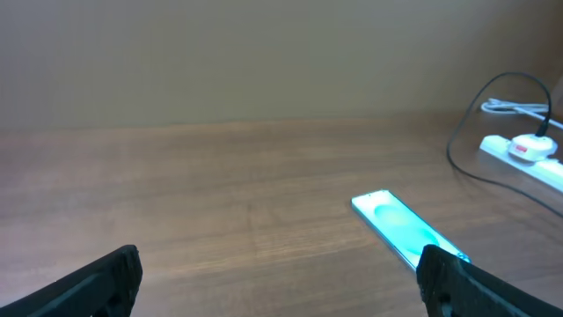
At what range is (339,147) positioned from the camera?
0.554 meters

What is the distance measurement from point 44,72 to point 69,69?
41 millimetres

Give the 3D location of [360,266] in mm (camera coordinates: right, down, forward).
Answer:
(86, 118, 312)

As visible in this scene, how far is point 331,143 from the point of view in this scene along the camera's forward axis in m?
0.566

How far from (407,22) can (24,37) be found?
2.367ft

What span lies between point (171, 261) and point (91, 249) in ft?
0.299

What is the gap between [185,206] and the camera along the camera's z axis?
14.93 inches

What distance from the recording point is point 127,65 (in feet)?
1.707

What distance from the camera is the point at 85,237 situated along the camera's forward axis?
32.3 centimetres

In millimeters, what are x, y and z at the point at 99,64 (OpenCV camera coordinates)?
(-328, -170, 508)

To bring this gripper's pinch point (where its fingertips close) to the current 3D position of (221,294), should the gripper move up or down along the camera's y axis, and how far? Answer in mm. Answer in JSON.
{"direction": "down", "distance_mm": 96}

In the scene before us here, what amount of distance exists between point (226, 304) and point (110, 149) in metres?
0.370

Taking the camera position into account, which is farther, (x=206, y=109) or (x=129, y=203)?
(x=206, y=109)

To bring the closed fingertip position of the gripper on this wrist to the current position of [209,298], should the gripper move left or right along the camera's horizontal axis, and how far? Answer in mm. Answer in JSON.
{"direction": "left", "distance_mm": 67}

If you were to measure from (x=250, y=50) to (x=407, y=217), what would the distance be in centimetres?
41.7

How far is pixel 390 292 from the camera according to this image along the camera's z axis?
286 mm

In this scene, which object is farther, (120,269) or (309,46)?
(309,46)

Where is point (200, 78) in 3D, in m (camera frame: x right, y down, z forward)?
(-0.163, -0.160, 0.565)

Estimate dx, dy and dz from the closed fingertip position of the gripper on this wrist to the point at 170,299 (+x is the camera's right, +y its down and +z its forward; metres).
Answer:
(-0.104, 0.098, 0.169)

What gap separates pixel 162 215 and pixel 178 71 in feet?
1.009

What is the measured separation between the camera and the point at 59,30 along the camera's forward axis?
46.8 cm

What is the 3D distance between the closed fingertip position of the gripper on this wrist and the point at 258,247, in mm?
241

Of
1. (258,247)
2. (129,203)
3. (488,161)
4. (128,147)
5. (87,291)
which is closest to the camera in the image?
(87,291)

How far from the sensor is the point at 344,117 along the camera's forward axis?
2.255 ft

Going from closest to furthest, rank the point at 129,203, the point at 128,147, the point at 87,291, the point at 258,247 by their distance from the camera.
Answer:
the point at 87,291 → the point at 258,247 → the point at 129,203 → the point at 128,147

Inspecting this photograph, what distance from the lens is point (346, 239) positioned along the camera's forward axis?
1.132ft

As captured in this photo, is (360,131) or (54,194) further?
(360,131)
